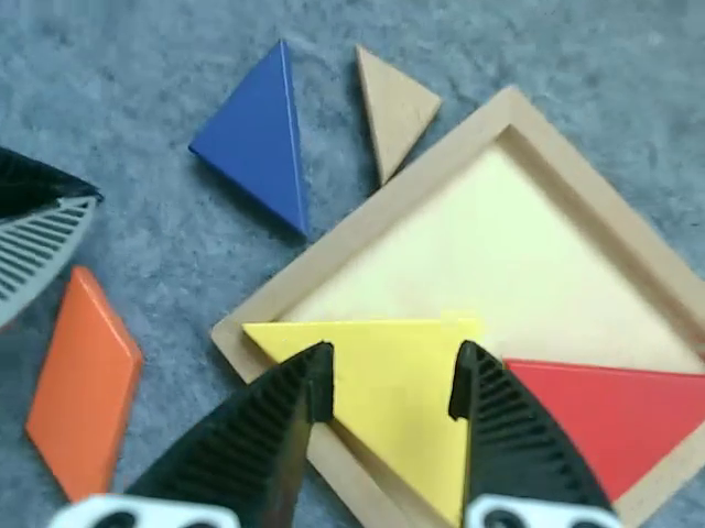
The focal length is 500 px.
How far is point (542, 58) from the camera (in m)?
0.164
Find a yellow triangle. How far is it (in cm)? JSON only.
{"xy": [386, 435], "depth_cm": 14.0}
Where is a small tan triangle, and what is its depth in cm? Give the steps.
Pixel: (391, 105)
Endpoints: (367, 115), (441, 101)
Size in the image = √((441 - 367)² + (115 - 101)²) = 75 px
Physical size ≈ 2.3 cm
Depth = focal length × physical size / size in the image = 500 × 2.3 / 75 = 15.3 cm
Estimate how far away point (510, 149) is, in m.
0.156
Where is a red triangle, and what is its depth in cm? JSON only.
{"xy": [617, 422], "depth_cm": 13.9}
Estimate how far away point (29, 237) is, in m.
0.117
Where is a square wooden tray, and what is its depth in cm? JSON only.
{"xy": [369, 212], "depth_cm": 14.9}
